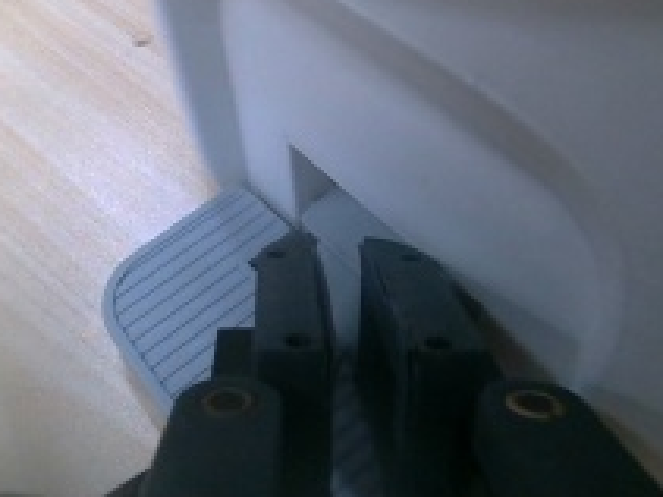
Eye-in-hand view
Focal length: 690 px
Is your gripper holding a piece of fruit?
No, no fruit is visible

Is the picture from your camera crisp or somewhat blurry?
Somewhat blurry

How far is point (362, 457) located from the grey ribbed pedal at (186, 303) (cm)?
3.7 centimetres

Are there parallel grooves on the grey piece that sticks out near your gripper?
Yes, it has parallel grooves

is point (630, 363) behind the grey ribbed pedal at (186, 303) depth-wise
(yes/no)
no

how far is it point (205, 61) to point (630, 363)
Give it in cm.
6.6 centimetres

